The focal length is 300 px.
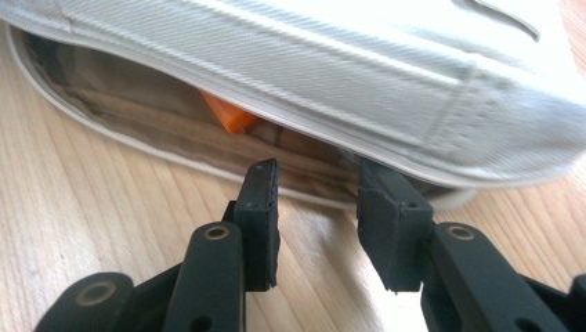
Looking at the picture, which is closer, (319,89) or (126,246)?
(319,89)

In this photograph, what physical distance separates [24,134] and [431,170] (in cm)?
16.5

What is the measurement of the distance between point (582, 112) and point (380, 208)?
0.050 m

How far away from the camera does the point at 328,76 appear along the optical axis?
3.32 inches

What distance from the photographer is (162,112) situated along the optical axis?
13.2 cm

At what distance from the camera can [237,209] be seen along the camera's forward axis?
0.071 metres

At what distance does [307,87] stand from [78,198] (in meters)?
0.104

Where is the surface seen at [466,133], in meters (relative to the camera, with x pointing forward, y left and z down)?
(0.087, -0.051, -0.009)

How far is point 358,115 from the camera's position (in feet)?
0.293

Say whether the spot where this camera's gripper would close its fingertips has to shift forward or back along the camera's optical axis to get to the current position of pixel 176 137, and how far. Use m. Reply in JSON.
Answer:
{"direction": "forward", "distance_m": 0.019}

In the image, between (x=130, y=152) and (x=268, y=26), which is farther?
(x=130, y=152)

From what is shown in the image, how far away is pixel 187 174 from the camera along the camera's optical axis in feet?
0.413

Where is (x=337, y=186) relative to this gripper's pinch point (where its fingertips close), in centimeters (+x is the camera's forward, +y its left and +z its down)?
(1.3, -1.0, 0.2)

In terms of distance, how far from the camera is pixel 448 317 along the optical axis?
0.207ft

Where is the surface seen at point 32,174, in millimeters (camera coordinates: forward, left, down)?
(124, 108, 4)

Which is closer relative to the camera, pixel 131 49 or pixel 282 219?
pixel 131 49

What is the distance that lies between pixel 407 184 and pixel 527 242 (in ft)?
0.267

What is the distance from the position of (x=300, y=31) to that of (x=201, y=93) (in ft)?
0.224

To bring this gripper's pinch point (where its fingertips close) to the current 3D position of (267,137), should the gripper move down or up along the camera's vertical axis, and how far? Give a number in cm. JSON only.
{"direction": "up", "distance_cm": 1.9}

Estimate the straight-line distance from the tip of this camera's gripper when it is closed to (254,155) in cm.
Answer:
3.2

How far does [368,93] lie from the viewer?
0.085 m

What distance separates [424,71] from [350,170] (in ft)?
0.179

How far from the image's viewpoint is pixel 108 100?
13.4 cm

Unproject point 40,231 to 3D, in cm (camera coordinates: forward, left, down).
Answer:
(11.6, 9.8, 2.6)

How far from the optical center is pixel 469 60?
0.078 meters
